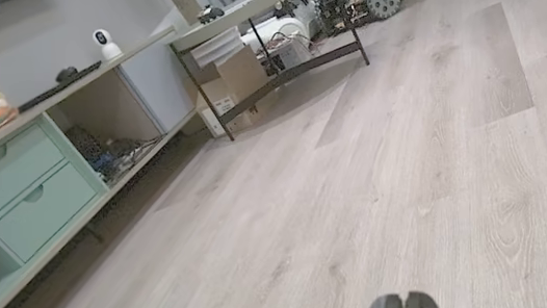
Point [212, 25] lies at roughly 7.8 ft from the camera.
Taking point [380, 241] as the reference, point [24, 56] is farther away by 4.5 ft.
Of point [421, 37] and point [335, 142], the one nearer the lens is point [335, 142].
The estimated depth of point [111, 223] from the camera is 7.8 ft.
